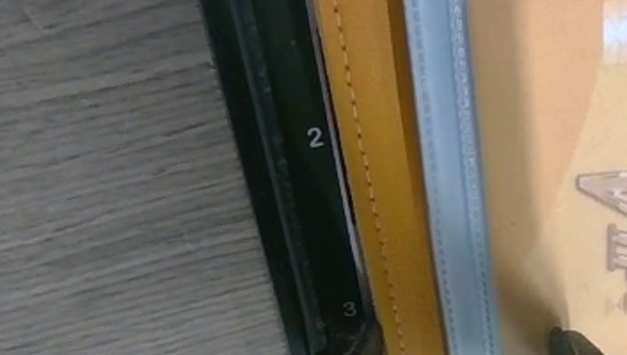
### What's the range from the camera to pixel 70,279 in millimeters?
162

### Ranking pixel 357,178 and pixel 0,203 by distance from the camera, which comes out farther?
pixel 0,203

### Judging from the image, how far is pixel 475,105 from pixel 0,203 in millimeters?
89

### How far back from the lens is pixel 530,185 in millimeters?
130

